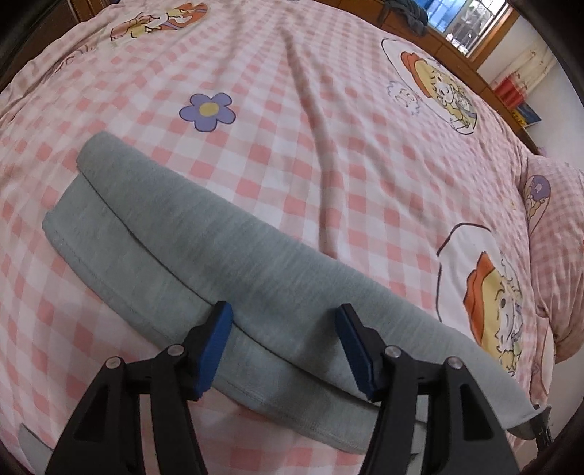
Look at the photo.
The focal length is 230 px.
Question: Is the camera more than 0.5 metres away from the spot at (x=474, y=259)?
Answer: no

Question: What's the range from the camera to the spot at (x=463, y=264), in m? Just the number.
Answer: 0.195

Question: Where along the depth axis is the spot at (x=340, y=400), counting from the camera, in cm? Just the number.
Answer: 11.0

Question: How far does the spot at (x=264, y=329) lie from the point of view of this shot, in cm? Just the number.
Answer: 11.5

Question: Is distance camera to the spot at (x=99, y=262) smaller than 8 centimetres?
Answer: no

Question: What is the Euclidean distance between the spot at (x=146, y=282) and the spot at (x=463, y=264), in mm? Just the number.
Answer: 298

